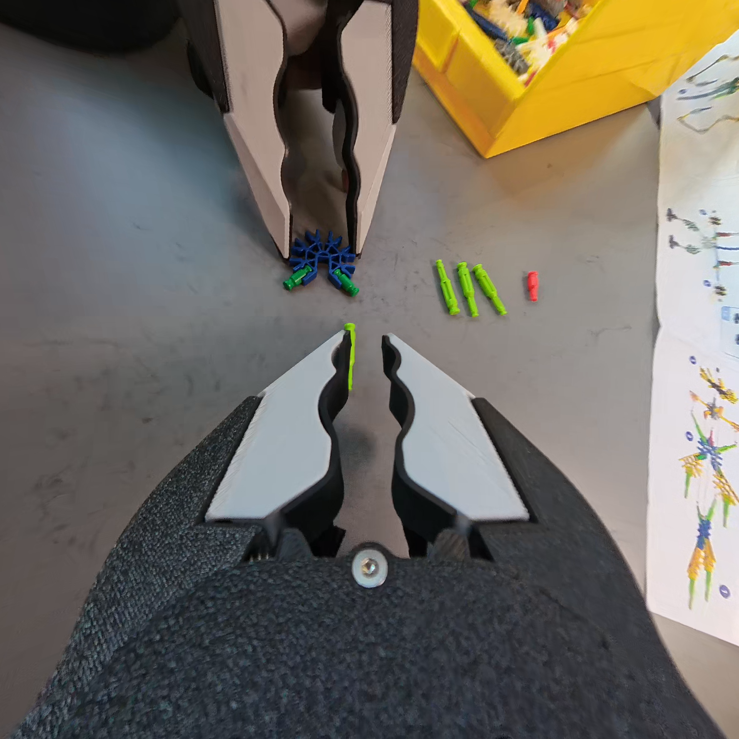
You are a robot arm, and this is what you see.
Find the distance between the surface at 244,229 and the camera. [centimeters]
17.7 centimeters

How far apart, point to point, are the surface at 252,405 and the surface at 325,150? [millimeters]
195 millimeters

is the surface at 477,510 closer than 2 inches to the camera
Nope

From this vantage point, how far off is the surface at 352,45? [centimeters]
13.5 centimeters

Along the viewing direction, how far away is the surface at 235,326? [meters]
0.161 meters

